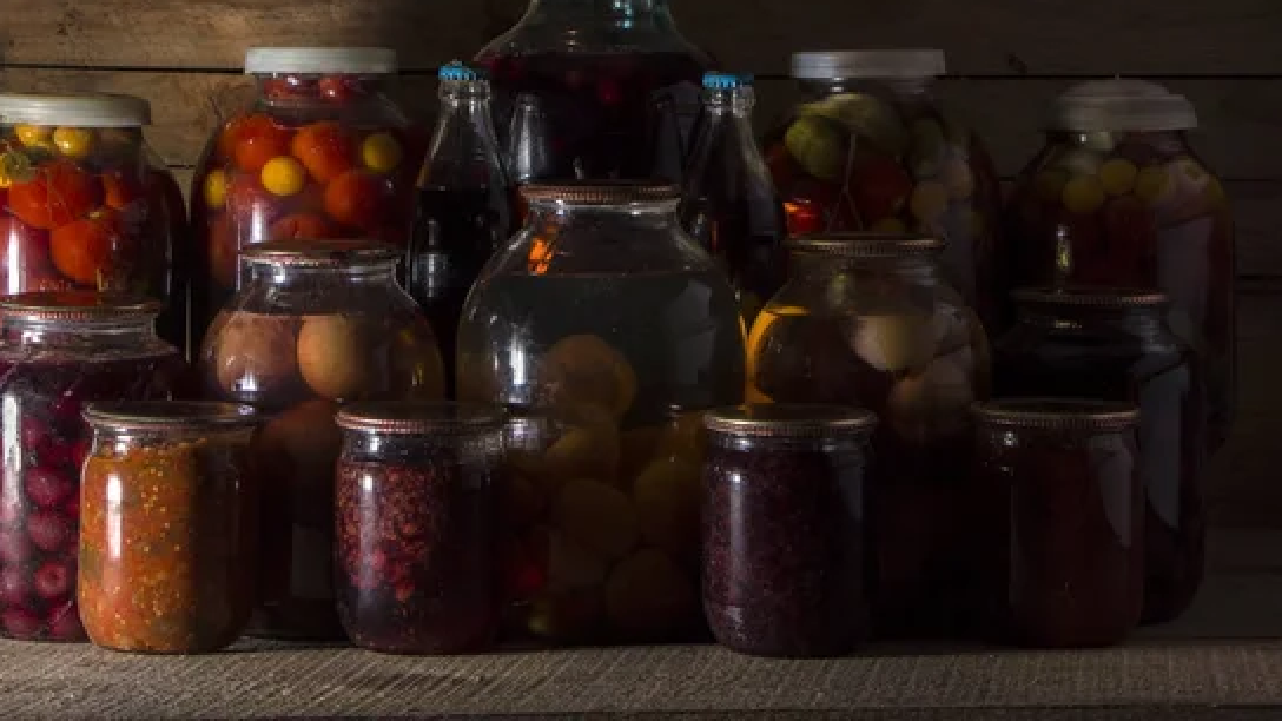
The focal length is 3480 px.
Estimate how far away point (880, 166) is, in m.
1.979
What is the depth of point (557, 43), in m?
2.016
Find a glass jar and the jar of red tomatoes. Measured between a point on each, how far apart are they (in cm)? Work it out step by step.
Glass jar: at (604, 408), depth ~ 183.5 cm
Jar of red tomatoes: at (1134, 217), depth ~ 200.1 cm
Gap across the image ~ 32.3 cm
Depth gap = 200.1 - 183.5 = 16.6 cm
Total distance = sqrt(gap across the image**2 + depth gap**2) = sqrt(32.3**2 + 16.6**2) = 36.3 cm
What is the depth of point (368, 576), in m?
1.803
